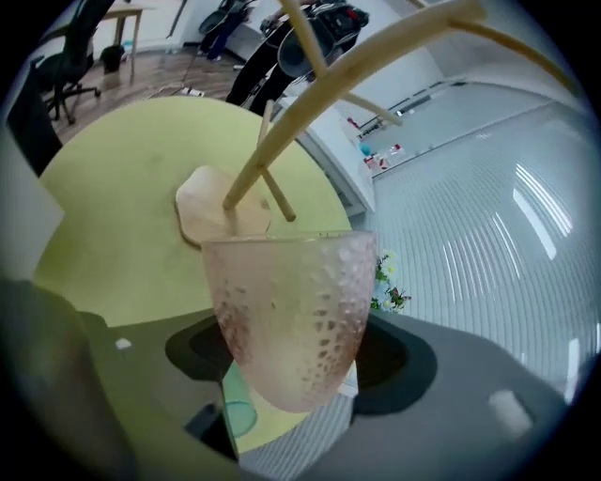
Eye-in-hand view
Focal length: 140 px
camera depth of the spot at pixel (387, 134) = 1050mm
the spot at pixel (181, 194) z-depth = 166mm
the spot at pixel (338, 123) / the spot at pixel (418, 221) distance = 716mm
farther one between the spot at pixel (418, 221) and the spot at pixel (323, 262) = The spot at pixel (418, 221)
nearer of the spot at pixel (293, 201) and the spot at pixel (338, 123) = The spot at pixel (293, 201)
